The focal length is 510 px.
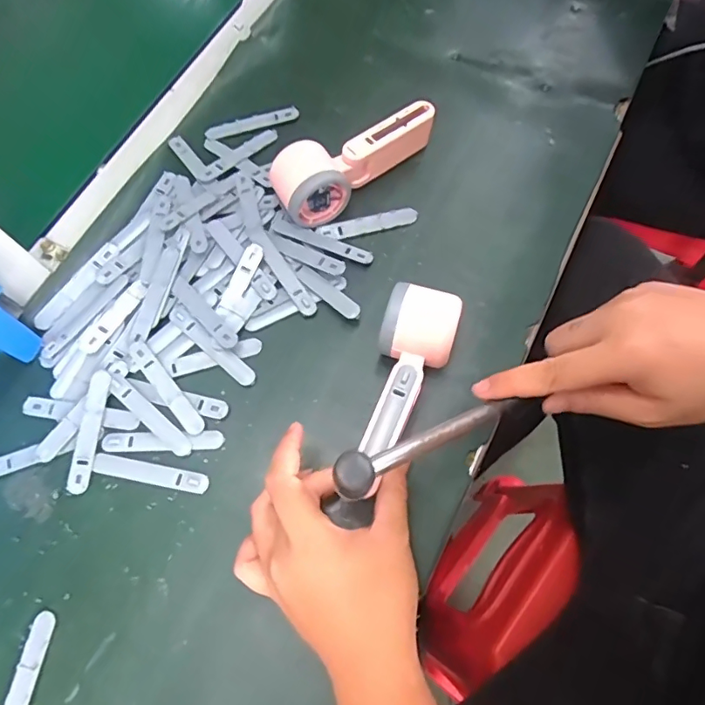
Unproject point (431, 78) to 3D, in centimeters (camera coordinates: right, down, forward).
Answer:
(8.1, -28.2, 52.9)

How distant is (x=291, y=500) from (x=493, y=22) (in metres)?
0.541

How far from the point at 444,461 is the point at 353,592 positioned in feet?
0.416

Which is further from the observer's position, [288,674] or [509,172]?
[509,172]

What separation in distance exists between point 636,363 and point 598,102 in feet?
1.133

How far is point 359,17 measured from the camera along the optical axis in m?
0.546

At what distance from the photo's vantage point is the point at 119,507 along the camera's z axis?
0.390m

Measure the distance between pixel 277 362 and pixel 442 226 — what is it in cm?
19.8

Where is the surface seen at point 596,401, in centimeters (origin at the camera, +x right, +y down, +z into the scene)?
(15.3, 3.1, 32.2)

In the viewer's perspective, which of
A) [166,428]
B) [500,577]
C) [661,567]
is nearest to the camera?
[166,428]

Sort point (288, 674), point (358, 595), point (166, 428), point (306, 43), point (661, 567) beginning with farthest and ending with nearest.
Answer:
point (306, 43)
point (661, 567)
point (166, 428)
point (288, 674)
point (358, 595)

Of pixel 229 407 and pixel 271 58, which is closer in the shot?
pixel 229 407

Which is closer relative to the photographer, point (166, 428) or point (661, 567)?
point (166, 428)

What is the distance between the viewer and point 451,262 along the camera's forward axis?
17.96 inches

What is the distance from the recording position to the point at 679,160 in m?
0.655

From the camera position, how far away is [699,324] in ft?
0.966

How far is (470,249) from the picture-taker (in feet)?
1.534

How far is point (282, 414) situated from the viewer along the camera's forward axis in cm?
41.4

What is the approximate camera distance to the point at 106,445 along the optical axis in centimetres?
40.3

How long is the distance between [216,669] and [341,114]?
0.501 metres

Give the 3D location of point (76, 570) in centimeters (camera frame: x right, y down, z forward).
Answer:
(-20.2, 16.0, 37.6)

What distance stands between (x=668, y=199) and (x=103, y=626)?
0.808 m

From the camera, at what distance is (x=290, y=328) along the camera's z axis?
43.6 centimetres
